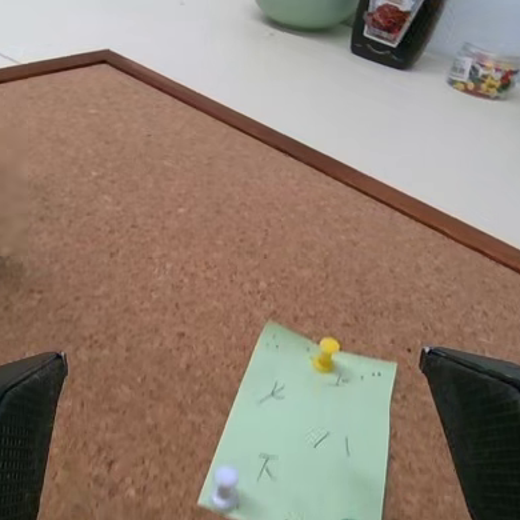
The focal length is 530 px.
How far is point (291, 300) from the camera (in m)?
0.21
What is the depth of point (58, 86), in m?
0.35
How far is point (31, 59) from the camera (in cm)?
41.4
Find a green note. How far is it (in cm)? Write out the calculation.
Pixel: (308, 447)
Edges: (228, 416), (387, 469)
Apparent span = sqrt((387 - 228)^2 + (469 - 416)^2) = 168 px
True span ≈ 5.1 cm
Distance = focal length * true span / apparent span = 530 * 5.1 / 168 = 16.1 cm
